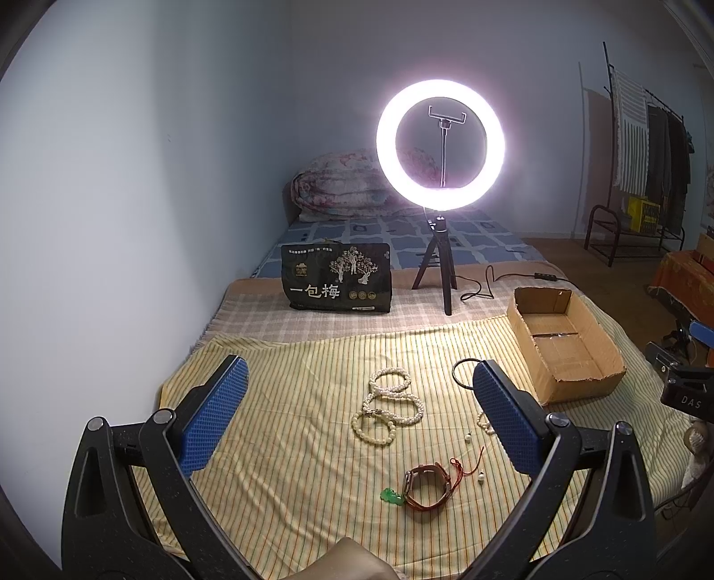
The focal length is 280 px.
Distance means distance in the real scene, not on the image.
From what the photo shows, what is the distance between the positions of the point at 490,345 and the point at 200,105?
838 millimetres

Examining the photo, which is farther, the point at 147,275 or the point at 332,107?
the point at 332,107

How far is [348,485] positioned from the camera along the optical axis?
26.7 cm

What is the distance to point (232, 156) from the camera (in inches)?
27.68

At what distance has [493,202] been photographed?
1781 mm

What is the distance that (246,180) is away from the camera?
0.807 m

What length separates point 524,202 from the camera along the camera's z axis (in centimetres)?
176.1

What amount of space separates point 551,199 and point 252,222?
212.3 centimetres

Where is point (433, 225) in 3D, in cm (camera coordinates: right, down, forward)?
(15.7, -11.5, 54.9)

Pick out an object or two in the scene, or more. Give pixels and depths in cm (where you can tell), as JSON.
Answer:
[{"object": "green pendant", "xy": [392, 495], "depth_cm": 24.9}, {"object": "black snack bag", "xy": [337, 278], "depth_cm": 57.7}, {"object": "tripod", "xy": [442, 142]}, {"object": "brown-strap watch", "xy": [429, 486], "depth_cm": 25.5}, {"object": "red cord", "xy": [458, 464]}, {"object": "black bangle", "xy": [464, 374]}]

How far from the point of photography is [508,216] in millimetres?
1825

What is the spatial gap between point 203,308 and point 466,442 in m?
0.587

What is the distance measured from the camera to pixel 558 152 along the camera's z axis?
152.7cm

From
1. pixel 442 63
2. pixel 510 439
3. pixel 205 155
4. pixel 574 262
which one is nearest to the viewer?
pixel 510 439

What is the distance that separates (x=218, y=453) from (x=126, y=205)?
0.407m

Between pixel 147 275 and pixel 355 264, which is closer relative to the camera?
pixel 147 275

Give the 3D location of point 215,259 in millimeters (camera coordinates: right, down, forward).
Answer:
(-360, -55, 633)

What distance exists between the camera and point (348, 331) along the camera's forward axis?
53.6 cm
